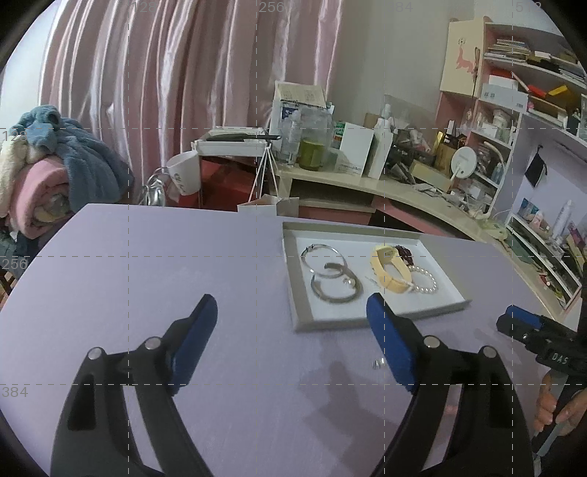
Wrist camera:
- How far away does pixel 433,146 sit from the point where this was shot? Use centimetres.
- 100.1 cm.
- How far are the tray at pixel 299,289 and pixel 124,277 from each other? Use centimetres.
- 24.0 cm.
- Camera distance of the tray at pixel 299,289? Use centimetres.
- 28.3 cm.
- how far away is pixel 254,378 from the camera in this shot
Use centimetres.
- 18.0 cm.
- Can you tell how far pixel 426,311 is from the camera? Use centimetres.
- 24.9 cm.
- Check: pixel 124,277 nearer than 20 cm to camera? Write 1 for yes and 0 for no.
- 0
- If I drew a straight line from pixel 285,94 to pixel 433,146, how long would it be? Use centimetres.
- 86.4 cm.
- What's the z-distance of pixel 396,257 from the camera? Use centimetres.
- 33.5 cm.
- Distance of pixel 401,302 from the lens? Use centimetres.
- 28.8 cm.
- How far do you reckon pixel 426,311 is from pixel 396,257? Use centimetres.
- 10.9 cm.
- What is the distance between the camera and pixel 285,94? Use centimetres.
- 69.1 cm.
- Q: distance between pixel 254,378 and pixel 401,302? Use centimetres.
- 22.4 cm.
